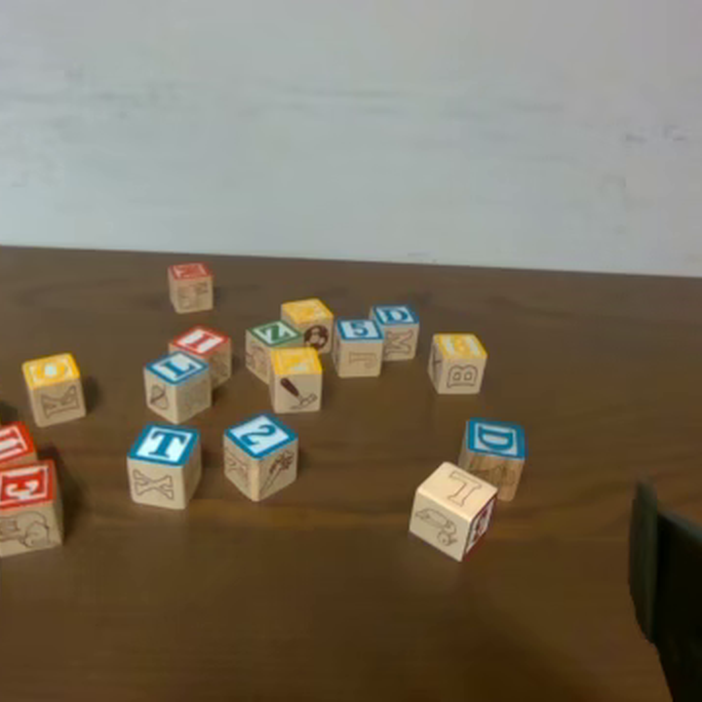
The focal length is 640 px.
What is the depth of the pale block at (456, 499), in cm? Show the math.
Actual span ≈ 3.9 cm
Edge pixels: (433, 544), (469, 476)
Span in the image = sqrt((469 - 433)^2 + (544 - 476)^2) = 77 px
Depth = focal length * actual span / span in the image = 640 * 3.9 / 77 = 32.4 cm
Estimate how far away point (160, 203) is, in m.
0.599
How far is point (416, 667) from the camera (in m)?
0.262
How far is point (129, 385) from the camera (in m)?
0.425
